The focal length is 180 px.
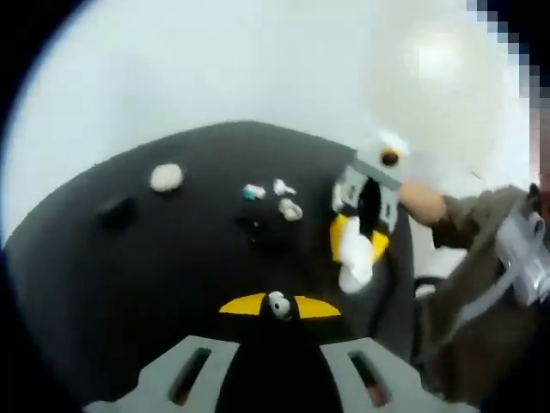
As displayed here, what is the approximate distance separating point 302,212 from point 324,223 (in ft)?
0.101

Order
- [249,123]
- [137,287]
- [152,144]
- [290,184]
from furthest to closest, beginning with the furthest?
[249,123]
[152,144]
[290,184]
[137,287]

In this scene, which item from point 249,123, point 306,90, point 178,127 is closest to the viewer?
point 178,127

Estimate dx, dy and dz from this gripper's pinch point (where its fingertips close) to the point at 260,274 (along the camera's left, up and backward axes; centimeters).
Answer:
(1.5, -0.3, -2.7)

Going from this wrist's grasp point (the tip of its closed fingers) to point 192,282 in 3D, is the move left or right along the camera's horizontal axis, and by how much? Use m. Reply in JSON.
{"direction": "left", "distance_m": 0.071}

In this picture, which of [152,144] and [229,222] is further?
[152,144]

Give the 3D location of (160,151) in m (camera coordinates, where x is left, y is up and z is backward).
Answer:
(0.289, 0.145, -0.347)

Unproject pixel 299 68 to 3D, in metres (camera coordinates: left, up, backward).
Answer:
(-0.074, 0.570, -0.551)

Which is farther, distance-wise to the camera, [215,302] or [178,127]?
[178,127]

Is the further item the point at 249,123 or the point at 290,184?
the point at 249,123

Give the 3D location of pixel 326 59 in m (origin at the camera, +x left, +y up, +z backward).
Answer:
(-0.171, 0.576, -0.489)

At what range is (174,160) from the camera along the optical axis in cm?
31.5

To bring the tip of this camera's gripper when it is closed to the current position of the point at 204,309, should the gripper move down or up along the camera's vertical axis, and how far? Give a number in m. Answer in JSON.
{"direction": "down", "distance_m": 0.023}

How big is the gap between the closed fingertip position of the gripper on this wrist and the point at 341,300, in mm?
63

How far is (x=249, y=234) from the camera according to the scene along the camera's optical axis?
0.617ft

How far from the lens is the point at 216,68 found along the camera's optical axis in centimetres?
47.1

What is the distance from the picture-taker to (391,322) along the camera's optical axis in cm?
12.1

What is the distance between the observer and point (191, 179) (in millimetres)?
261

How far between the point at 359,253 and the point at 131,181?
353 millimetres

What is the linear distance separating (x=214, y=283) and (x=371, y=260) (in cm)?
14.0

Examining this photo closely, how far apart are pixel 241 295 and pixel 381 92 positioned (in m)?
0.718

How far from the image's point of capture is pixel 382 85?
1.487 feet

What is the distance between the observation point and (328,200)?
27.0 centimetres

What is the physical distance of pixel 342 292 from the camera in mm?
146

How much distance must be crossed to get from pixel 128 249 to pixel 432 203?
0.490 m

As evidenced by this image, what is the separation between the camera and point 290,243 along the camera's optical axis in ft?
0.608

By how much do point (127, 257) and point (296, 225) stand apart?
0.630 feet
